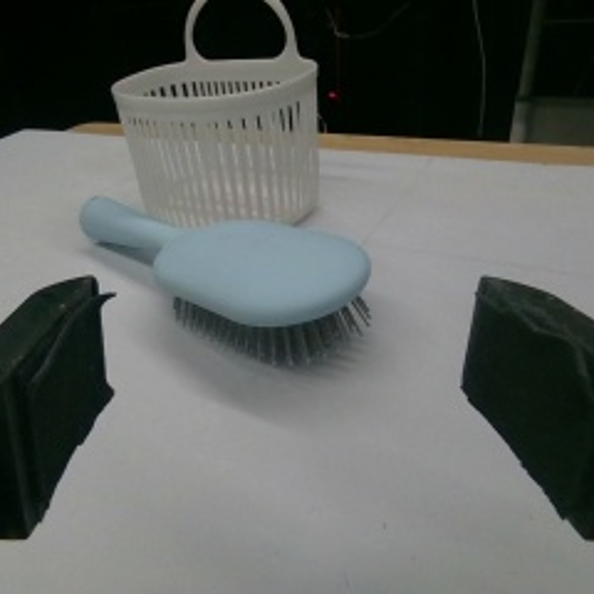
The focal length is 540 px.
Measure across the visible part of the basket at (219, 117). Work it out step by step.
True size ≈ 12.0 cm
Opposite edges: (120, 115), (316, 110)
Size in the image = √((316 - 120)² + (115 - 110)²) = 196 px
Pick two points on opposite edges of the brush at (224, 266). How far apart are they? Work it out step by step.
True size ≈ 6.0 cm
Opposite edges: (213, 337), (232, 220)
Size in the image = √((232 - 213)² + (337 - 220)²) = 119 px
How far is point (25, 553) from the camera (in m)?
0.180
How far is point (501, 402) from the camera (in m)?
0.090
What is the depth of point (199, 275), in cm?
24.3
